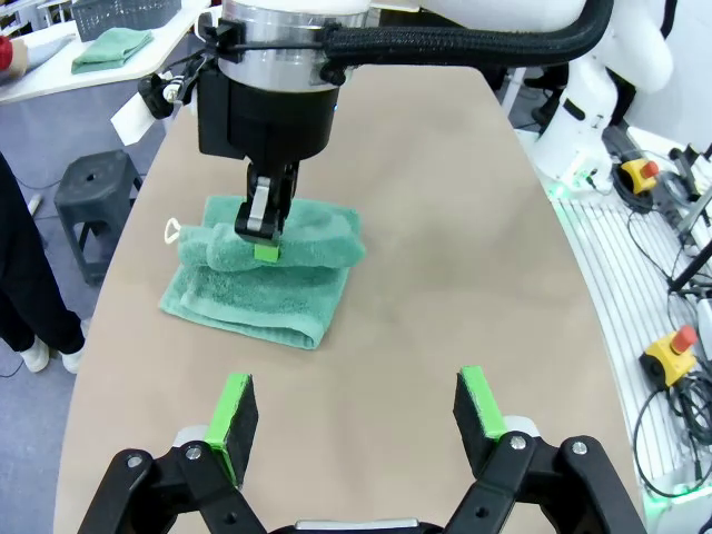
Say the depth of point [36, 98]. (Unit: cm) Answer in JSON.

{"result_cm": 221.1}

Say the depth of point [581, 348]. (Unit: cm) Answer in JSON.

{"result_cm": 42.1}

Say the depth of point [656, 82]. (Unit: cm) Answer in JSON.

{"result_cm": 51.7}

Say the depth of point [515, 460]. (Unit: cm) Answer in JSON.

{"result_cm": 8.8}

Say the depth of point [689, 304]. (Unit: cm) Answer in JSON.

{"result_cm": 66.9}

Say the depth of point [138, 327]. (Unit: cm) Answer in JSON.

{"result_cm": 38.5}

